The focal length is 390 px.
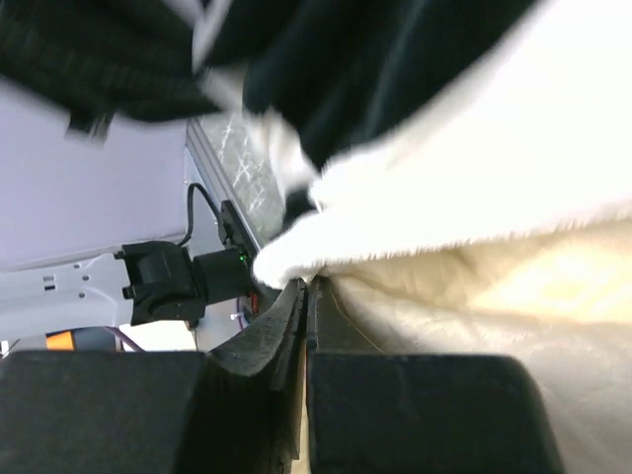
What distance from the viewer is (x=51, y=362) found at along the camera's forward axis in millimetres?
33

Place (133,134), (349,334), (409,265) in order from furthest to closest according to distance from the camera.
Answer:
1. (133,134)
2. (409,265)
3. (349,334)

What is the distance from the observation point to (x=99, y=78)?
16.6 centimetres

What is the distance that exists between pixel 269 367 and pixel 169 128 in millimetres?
644

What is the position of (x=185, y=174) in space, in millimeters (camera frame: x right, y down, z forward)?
(-255, -112, 711)

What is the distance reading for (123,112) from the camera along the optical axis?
193 millimetres

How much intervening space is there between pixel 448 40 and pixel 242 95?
0.347ft

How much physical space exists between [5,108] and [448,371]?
65.4 cm

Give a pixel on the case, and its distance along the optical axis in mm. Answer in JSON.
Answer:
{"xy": [326, 238], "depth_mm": 122}

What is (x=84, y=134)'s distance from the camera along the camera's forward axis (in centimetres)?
19.6

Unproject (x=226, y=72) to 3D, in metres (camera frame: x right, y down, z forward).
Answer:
(-0.045, -0.074, 0.176)

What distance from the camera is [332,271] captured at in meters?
0.135

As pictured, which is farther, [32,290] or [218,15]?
[32,290]

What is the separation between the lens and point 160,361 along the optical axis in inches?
1.32

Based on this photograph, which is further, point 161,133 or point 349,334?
point 161,133

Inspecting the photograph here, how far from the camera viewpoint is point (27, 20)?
0.433 feet

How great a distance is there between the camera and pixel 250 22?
159 millimetres

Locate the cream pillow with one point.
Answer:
(513, 297)

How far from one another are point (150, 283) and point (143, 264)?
0.026 meters
